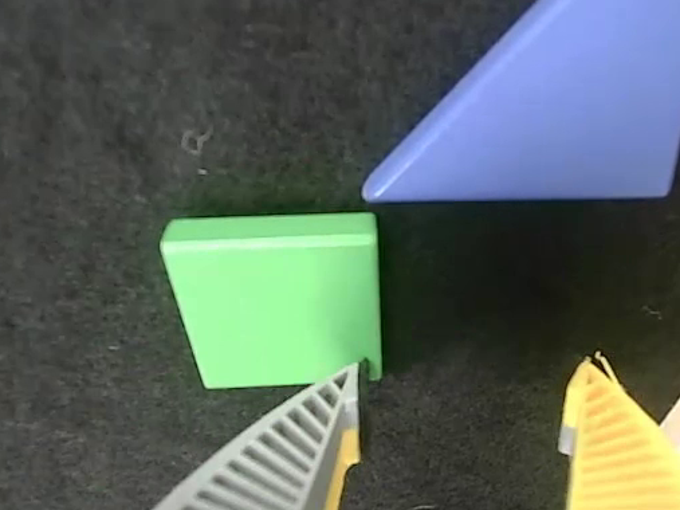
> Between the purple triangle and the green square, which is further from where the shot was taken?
I'd go with the green square.
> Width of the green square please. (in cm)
I'd put it at 3.6 centimetres.
